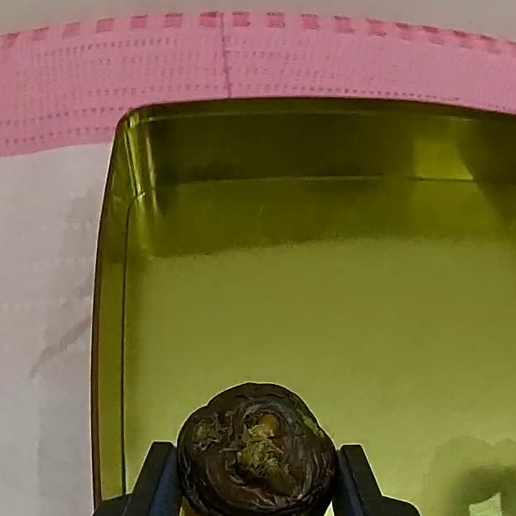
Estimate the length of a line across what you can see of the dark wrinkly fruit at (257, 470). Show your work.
Physical size ~ 3.5 cm
Opposite edges: (182, 479), (336, 462)
Size in pixels = sqrt((336 - 182)**2 + (479 - 462)**2) = 155 px
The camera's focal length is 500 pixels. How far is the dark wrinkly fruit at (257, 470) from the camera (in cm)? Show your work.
Distance from the camera = focal length * physical size / size in pixels = 500 * 3.5 / 155 = 11.3 cm
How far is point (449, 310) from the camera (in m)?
0.203
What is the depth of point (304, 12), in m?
0.330
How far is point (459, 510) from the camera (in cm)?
16.0
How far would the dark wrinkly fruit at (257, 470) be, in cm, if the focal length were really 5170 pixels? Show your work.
Distance from the camera = focal length * physical size / size in pixels = 5170 * 3.5 / 155 = 116.7 cm
